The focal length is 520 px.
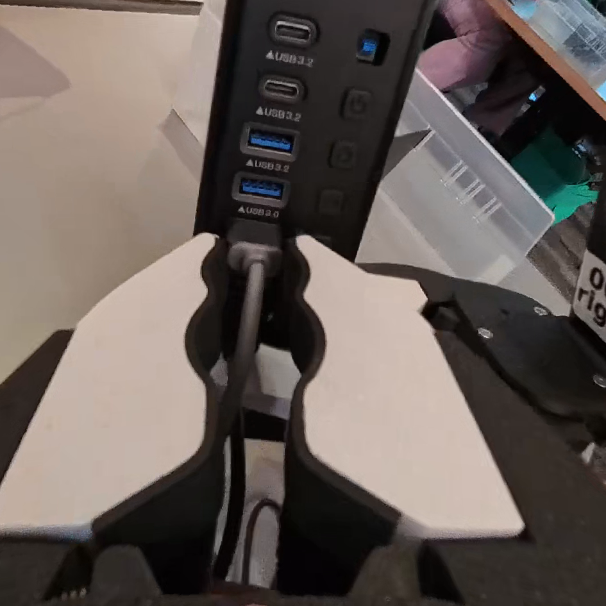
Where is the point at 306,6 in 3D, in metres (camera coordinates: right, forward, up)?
(0.000, 0.116, 0.068)

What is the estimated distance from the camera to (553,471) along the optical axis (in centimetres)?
7.3

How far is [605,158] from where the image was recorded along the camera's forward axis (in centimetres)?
18.8

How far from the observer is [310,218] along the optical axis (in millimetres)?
144

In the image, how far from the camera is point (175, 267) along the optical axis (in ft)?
0.357

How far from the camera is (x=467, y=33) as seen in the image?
1.820 meters

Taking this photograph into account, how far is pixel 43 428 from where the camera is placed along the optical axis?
7.3 cm

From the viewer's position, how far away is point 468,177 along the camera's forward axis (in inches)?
19.50

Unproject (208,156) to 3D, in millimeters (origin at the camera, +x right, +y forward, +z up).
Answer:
(-25, 133, 39)

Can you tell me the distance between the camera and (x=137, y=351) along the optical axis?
0.287ft

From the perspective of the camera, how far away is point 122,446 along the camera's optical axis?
2.81 inches

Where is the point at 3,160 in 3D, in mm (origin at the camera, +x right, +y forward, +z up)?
(-187, 304, 90)
